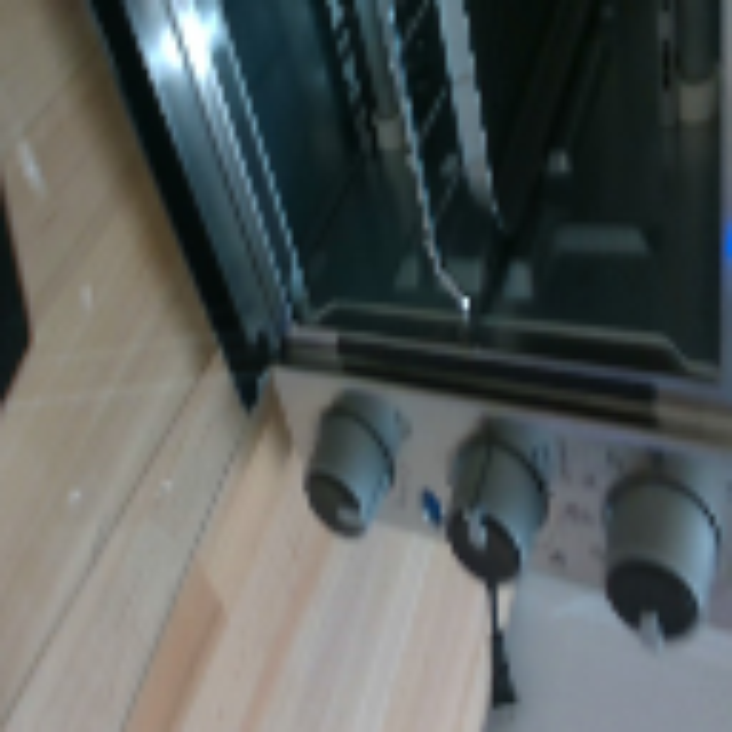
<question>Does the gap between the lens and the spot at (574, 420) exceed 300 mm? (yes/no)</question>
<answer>no</answer>
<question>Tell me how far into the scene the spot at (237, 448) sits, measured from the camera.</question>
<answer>about 311 mm</answer>
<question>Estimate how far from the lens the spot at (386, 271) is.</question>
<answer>about 291 mm</answer>
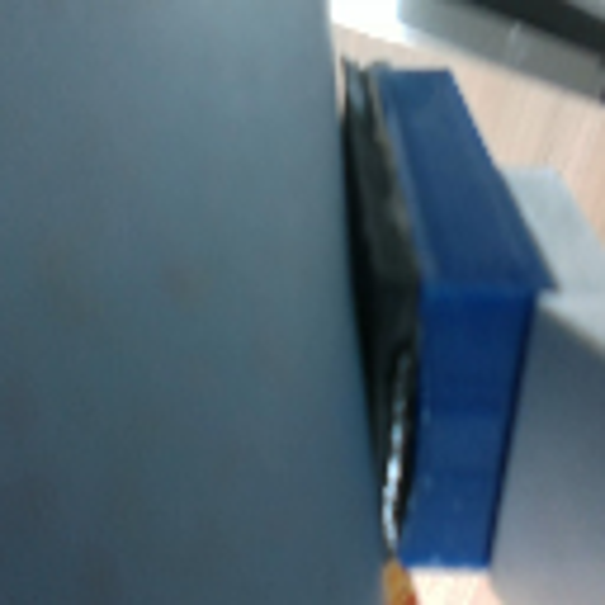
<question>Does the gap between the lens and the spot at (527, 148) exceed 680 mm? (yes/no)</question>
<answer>no</answer>
